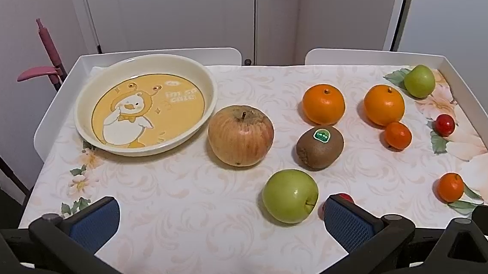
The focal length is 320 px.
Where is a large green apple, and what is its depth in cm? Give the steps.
Position in the image: (291, 192)
Edge pixels: (278, 219), (302, 171)
Apparent size = sqrt((302 - 278)**2 + (219 - 171)**2) = 54 px
Real size ~ 5.3 cm
Depth = focal length * real size / apparent size = 320 * 5.3 / 54 = 31.4 cm
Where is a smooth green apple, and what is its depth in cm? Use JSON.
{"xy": [420, 82], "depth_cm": 42.7}
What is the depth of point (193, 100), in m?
0.45
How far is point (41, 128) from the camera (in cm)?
37.6
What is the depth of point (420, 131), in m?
0.40
